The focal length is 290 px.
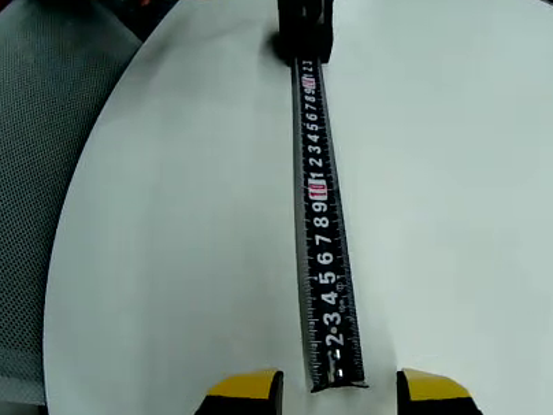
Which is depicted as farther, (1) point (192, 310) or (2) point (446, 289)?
(1) point (192, 310)

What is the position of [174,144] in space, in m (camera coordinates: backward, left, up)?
(-0.215, 0.081, 0.050)

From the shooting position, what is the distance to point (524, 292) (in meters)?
0.119

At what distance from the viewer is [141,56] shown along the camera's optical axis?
0.314 meters

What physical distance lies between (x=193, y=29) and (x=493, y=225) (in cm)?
39.1

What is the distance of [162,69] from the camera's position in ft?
0.920

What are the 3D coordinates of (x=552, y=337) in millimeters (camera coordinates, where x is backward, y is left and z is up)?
(-101, -162, -76)

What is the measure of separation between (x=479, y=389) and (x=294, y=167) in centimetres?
16.9

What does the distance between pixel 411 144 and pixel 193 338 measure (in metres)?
0.183

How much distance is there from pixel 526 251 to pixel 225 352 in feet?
0.626

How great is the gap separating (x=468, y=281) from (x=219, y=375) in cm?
14.7

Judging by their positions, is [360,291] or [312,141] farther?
[312,141]

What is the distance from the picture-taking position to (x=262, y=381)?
0.089 m

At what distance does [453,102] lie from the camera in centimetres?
19.4

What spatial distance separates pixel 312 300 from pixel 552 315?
0.152m

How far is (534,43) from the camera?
0.247 metres

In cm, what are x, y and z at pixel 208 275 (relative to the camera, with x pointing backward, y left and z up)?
(-16.0, 4.0, -3.8)

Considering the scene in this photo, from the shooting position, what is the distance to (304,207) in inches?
5.98

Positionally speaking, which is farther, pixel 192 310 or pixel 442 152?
pixel 442 152

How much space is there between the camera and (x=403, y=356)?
0.121 meters

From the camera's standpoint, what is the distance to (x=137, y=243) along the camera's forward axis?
0.179 metres
